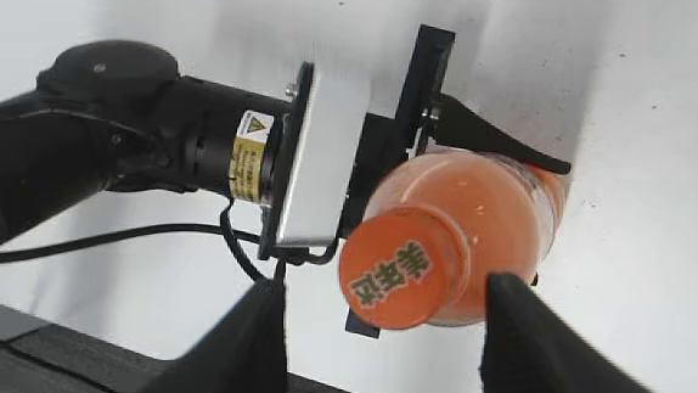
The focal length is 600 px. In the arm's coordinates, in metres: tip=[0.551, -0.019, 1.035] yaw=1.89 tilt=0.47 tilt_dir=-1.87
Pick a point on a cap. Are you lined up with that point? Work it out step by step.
Cap: at (394, 268)
Going straight down, the gripper lands at: (421, 287)
Gap right in the image ≈ -0.007 m
Gap up in the image ≈ 0.003 m
Image right, in the arm's axes = (cos(yaw), sin(yaw)) = (cos(1.89), sin(1.89)) = (-0.314, 0.949)
Image up, in the arm's axes = (-sin(yaw), cos(yaw)) = (-0.949, -0.314)
Move = gap right × image right + gap up × image up = -0.007 × (-0.314, 0.949) + 0.003 × (-0.949, -0.314) = (-0.001, -0.008) m
Goal = tip + move = (0.551, -0.019) + (-0.001, -0.008) = (0.550, -0.027) m
Length of the move = √((-0.001)² + (-0.008)²) = 0.008 m
Lined up (within 0.02 m)? 0.008 < 0.02, so yes
